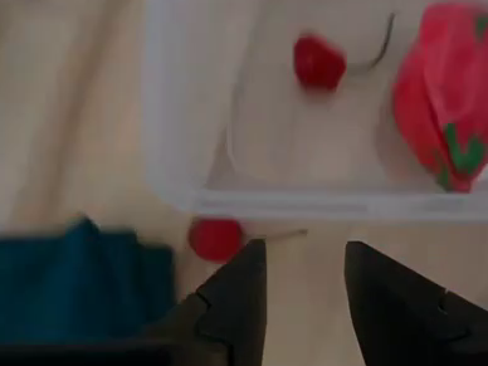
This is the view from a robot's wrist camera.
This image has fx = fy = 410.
If the loose cherry seen at (216, 235) and the small cherry seen at (318, 59) swapped places, which one would move rightward in the picture, the small cherry seen at (318, 59) or the loose cherry seen at (216, 235)?
The loose cherry
Imagine looking back at the camera from the far side of the scene. Would the loose cherry seen at (216, 235) be on your left or right compared to the small cherry seen at (318, 59)?
Right
If you pan a magnifier downward starting at the photo's top edge, which of the loose cherry seen at (216, 235) or the small cherry seen at (318, 59) does it pass over first?
The small cherry
